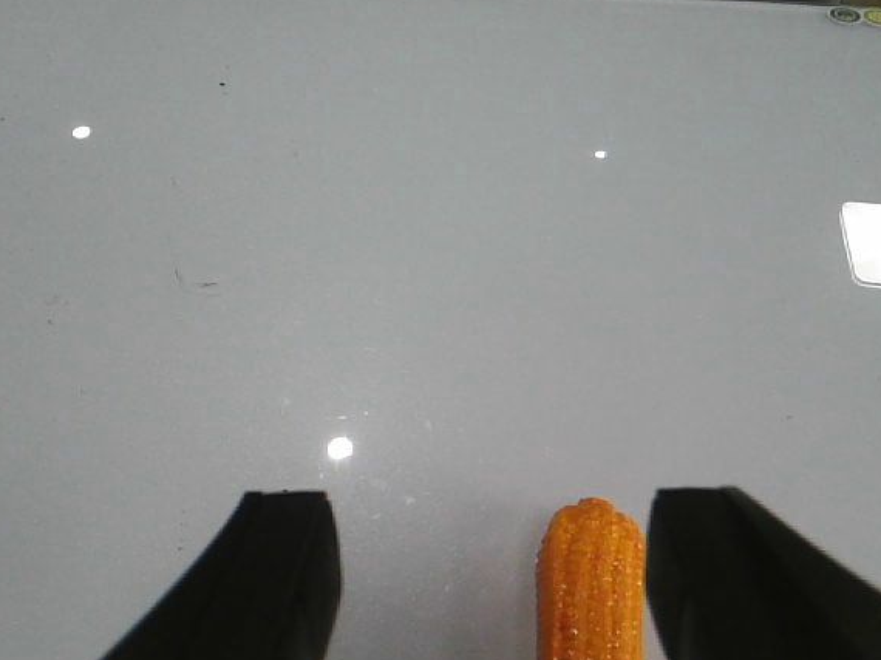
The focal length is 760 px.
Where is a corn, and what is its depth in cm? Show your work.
Pixel: (591, 560)
Opposite edges: (538, 614), (642, 614)
Apparent size = 642 - 538 = 104 px
True size ≈ 4.2 cm
Depth = focal length · true size / apparent size = 760 · 4.2 / 104 = 30.7 cm
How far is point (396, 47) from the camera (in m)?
0.652
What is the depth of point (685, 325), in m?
0.457
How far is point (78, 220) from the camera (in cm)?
51.6
